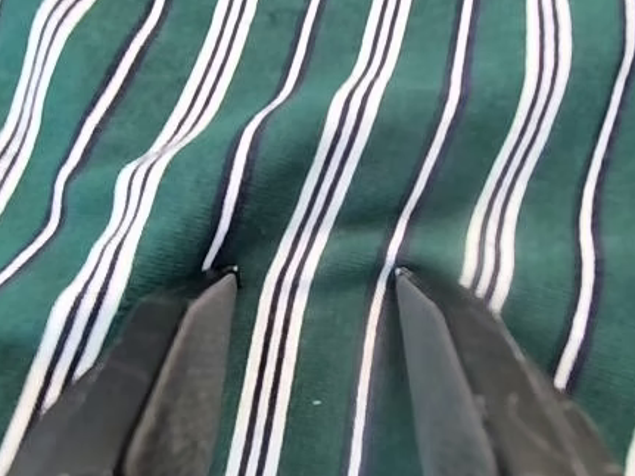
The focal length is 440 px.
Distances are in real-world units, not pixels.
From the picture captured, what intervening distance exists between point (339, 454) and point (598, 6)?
0.408 feet

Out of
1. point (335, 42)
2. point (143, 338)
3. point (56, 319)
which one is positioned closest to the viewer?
point (143, 338)

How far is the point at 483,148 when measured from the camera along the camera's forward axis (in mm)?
106

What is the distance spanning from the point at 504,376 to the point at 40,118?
116mm

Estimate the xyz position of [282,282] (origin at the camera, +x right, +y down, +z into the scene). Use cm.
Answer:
(-0.8, 1.0, 10.1)

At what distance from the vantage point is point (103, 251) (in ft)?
0.310

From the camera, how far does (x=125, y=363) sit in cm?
6.3

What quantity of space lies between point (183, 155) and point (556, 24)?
3.83 inches

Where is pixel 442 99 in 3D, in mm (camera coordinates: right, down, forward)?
(30, -33, 107)

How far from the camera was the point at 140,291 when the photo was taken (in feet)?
0.304

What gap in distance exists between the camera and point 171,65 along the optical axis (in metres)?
0.114

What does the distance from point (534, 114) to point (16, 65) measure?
0.130 m

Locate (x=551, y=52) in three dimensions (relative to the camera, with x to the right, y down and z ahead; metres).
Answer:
(0.057, -0.045, 0.111)

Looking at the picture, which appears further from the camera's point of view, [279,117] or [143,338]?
[279,117]

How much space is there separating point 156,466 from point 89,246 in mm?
55

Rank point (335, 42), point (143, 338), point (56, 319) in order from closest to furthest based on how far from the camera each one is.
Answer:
1. point (143, 338)
2. point (56, 319)
3. point (335, 42)

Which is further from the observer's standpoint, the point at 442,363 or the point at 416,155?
the point at 416,155

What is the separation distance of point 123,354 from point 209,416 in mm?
20

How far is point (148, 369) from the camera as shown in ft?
0.203

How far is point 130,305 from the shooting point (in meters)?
0.091

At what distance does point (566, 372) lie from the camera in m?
0.093

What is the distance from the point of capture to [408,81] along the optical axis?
0.109m

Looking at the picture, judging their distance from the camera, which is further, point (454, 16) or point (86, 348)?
point (454, 16)
